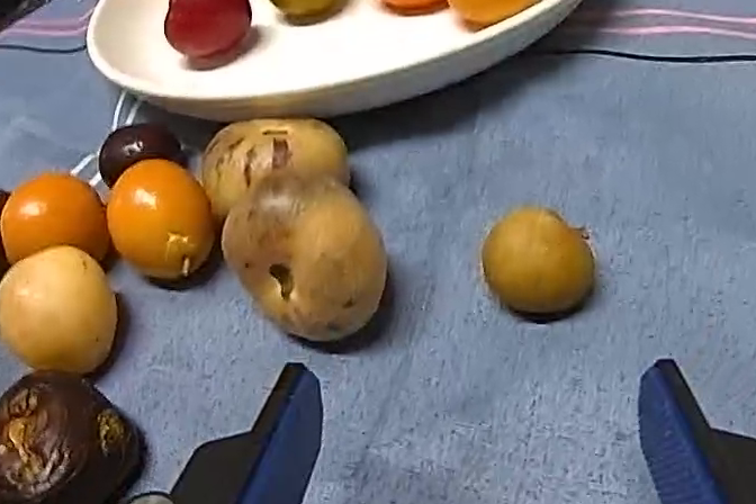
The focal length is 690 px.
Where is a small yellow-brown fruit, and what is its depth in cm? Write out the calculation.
Location: (536, 261)
Edges: (480, 262), (596, 262)
Size in the image = 596 - 480 = 116 px
Actual size ~ 2.9 cm
Depth = focal length * actual size / size in the image = 690 * 2.9 / 116 = 17.2 cm
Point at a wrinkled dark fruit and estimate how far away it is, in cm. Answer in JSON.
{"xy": [54, 469], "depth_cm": 13.2}
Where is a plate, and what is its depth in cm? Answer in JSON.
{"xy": [268, 98], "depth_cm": 21.5}
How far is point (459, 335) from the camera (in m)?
0.177
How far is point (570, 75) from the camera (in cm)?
25.2
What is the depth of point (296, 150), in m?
0.196
